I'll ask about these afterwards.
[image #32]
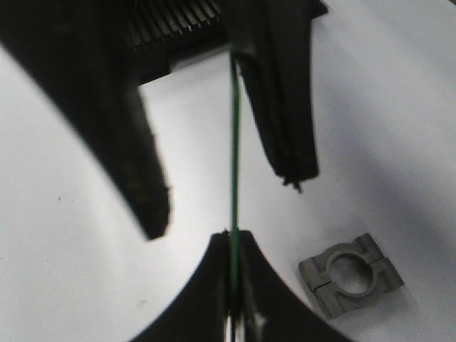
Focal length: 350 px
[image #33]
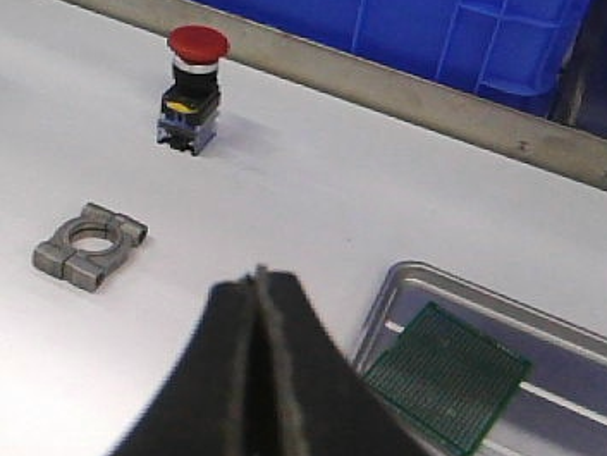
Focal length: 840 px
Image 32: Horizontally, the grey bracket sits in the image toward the right.
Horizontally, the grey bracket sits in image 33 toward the left.
